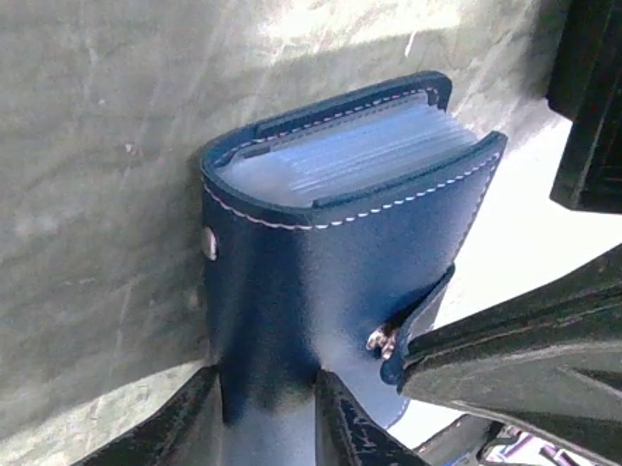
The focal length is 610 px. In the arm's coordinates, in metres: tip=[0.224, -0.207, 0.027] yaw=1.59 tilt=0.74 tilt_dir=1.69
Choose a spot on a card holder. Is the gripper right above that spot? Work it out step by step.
Card holder: at (329, 266)
Going straight down, the gripper lands at: (271, 380)
Gap right in the picture ≈ 0.008 m
Gap up in the picture ≈ 0.040 m
Picture right, in the arm's axes = (cos(yaw), sin(yaw)) = (cos(1.59), sin(1.59)) = (-0.019, 1.000)
Picture up, in the arm's axes = (-sin(yaw), cos(yaw)) = (-1.000, -0.019)
Move = gap right × picture right + gap up × picture up = 0.008 × (-0.019, 1.000) + 0.040 × (-1.000, -0.019) = (-0.040, 0.007) m
Target = tip + move = (0.224, -0.207) + (-0.040, 0.007) = (0.184, -0.200) m
Length of the move = √((-0.040)² + 0.007²) = 0.041 m
Lined up (within 0.02 m)? 0.041 ≥ 0.02, so no
